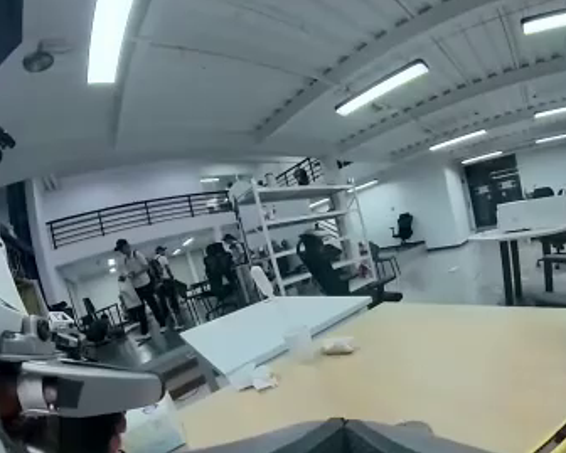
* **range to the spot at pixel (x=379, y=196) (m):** 5.65
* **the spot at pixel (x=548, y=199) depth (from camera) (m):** 1.37
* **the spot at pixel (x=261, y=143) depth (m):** 4.12
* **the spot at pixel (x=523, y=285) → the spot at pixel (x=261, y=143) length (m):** 4.08
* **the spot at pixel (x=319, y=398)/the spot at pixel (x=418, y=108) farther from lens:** spot at pixel (x=418, y=108)
